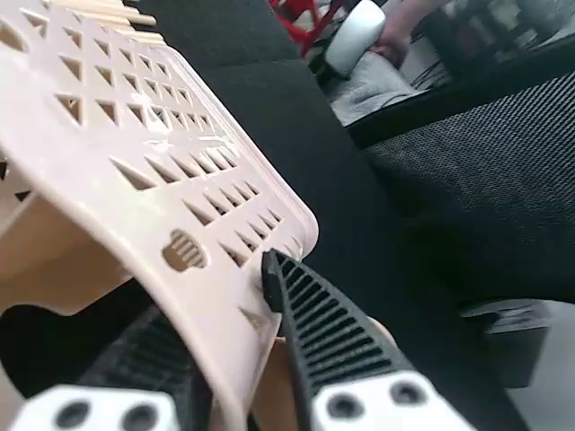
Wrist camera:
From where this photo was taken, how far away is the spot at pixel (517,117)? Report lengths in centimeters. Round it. 38 centimeters
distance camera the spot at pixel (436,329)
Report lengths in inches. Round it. 16 inches
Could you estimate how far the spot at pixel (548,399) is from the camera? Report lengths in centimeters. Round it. 94 centimeters
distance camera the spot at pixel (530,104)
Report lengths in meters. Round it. 0.37 meters
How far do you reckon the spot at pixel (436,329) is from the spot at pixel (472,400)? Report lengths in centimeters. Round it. 7 centimeters
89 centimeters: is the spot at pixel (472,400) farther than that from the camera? No
